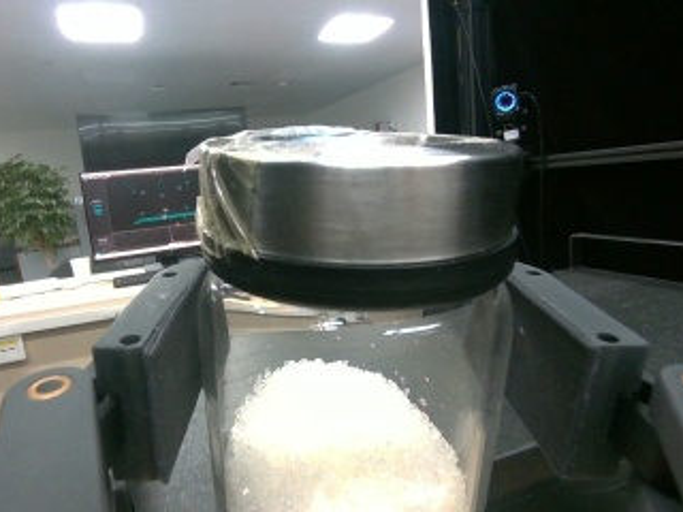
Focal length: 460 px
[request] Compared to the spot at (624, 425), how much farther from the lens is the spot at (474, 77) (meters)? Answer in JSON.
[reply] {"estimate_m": 1.2}
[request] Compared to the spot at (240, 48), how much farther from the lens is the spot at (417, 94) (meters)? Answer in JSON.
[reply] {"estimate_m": 0.6}
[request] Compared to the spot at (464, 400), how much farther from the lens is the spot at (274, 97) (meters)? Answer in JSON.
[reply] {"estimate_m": 5.0}
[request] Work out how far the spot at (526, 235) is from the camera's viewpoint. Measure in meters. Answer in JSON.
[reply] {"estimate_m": 1.3}
